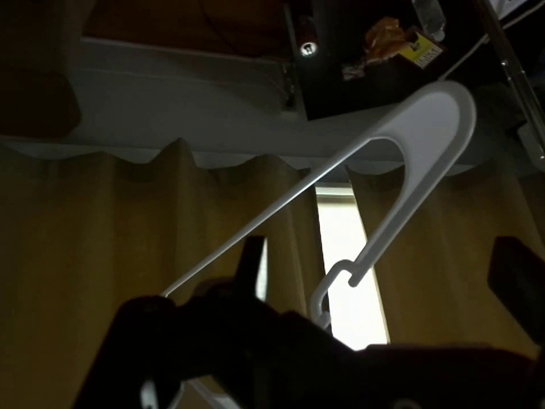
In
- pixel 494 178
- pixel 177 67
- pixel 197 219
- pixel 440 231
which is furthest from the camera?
pixel 177 67

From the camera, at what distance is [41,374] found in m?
0.985

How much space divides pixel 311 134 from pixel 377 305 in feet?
2.487

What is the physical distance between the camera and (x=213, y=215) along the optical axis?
52.08 inches

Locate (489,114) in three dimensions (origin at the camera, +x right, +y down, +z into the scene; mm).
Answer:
(1022, -424, 1900)

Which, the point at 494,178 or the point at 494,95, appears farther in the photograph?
the point at 494,95

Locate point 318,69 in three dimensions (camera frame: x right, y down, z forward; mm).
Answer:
(159, -468, 1438)

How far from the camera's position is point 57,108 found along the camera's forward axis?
1237 millimetres

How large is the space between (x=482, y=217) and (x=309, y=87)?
837 millimetres

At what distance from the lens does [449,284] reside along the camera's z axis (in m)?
1.348

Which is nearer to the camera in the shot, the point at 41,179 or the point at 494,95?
the point at 41,179

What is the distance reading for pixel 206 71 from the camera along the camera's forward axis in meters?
1.841

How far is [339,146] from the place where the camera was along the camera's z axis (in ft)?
5.576

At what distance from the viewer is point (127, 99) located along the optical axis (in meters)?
1.670

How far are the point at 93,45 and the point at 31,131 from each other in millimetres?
647

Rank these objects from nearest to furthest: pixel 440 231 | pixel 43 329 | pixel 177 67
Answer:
1. pixel 43 329
2. pixel 440 231
3. pixel 177 67

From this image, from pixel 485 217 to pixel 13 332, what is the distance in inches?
61.37

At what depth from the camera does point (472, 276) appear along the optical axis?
4.617 ft

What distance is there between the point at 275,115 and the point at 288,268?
79.1cm

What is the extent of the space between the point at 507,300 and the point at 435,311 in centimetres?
128.6

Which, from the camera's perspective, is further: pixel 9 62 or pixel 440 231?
pixel 440 231

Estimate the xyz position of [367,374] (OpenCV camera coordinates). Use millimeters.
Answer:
(17, 31, 76)

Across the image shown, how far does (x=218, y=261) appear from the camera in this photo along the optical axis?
4.156ft
